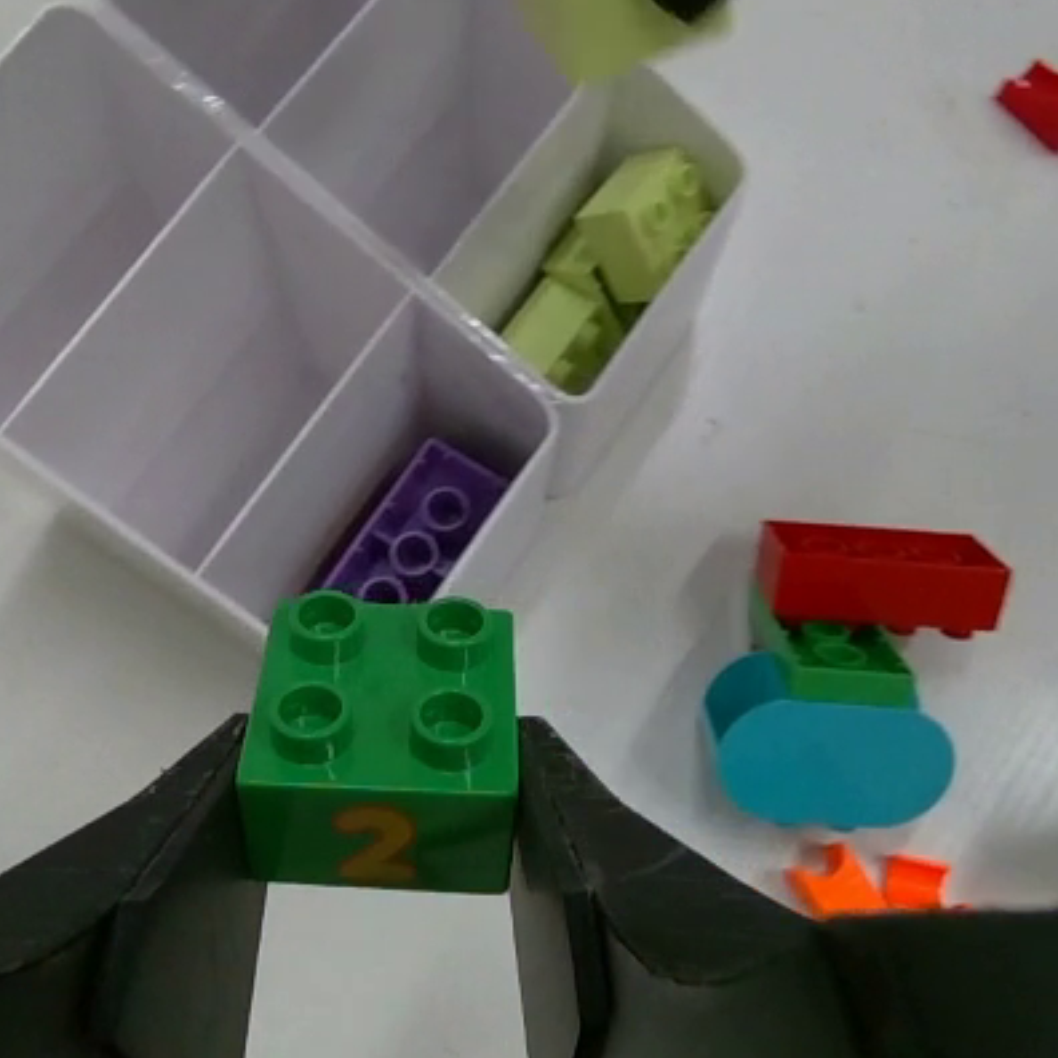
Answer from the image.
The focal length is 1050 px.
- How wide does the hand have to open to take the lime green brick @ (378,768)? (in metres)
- Approximately 0.031 metres.
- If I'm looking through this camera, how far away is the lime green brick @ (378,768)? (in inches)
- Approximately 4.6 inches.
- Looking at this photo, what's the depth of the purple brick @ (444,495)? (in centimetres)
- Approximately 30.0 centimetres.
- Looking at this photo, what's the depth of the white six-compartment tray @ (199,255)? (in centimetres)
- Approximately 26.3 centimetres.
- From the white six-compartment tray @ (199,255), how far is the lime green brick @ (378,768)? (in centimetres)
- Approximately 19.1 centimetres.
